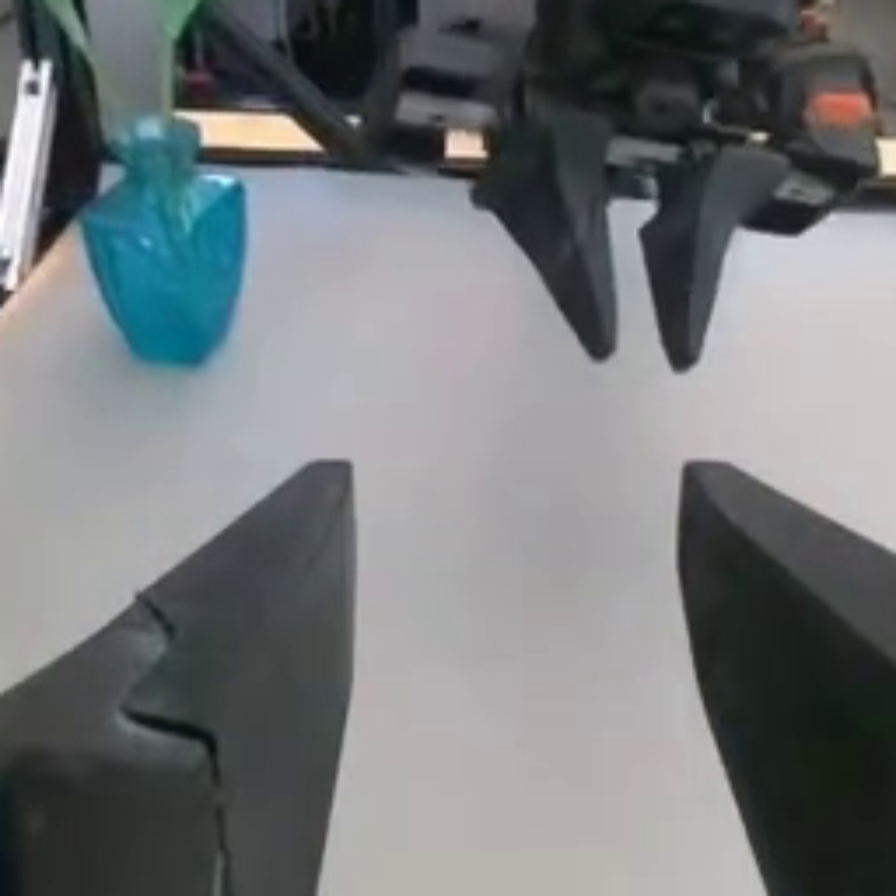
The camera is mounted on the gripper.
Which way, right or left, should the blue vase be pushed, as seen from the camera, to bring it to the middle of the picture?
1. right
2. left
1
Suppose the planner flips the frame vertically. Which side, left or right, holds the blue vase?
1. left
2. right
1
